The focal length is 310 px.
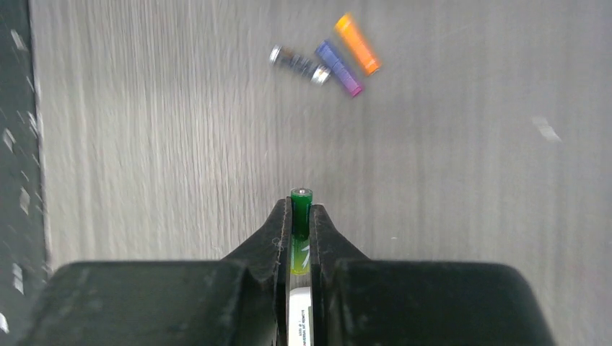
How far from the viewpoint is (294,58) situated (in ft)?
0.727

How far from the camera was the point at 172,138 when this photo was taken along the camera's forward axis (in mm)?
220

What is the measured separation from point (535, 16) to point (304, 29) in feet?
0.579

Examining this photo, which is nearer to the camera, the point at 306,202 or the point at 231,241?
the point at 306,202

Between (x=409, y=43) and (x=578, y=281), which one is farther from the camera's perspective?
(x=578, y=281)

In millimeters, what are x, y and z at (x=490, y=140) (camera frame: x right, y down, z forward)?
(140, -25, 238)

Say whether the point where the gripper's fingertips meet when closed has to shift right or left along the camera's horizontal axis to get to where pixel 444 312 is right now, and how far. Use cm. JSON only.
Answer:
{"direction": "right", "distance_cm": 1.7}

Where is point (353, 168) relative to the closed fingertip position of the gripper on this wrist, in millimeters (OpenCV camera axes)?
(37, -21, 82)

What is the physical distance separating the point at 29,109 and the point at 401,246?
11.10 inches

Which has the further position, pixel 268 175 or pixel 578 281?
pixel 578 281

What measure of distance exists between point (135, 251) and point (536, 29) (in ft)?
1.120

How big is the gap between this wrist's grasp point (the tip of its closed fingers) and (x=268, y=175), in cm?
8.3

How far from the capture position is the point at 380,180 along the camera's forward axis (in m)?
0.233

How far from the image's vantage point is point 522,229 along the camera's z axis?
244 millimetres

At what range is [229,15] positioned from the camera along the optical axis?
8.57 inches

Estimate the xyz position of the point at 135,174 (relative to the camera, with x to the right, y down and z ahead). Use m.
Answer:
(-0.122, 0.001, 0.220)

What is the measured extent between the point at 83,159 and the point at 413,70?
24.6 centimetres

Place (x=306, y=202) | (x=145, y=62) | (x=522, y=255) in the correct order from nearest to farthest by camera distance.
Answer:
(x=306, y=202) → (x=145, y=62) → (x=522, y=255)

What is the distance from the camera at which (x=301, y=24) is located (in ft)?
0.728

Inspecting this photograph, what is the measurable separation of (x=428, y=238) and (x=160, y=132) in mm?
213

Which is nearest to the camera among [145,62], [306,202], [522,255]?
[306,202]

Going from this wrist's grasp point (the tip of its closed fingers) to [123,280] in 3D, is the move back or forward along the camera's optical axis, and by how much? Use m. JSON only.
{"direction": "back", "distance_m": 0.117}

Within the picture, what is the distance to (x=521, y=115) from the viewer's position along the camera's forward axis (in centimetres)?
23.8

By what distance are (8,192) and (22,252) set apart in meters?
0.043

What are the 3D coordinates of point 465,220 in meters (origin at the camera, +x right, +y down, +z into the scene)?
(0.122, 0.036, 0.240)

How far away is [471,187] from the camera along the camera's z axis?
9.41 inches

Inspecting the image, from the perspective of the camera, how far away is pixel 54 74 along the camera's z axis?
21.2cm
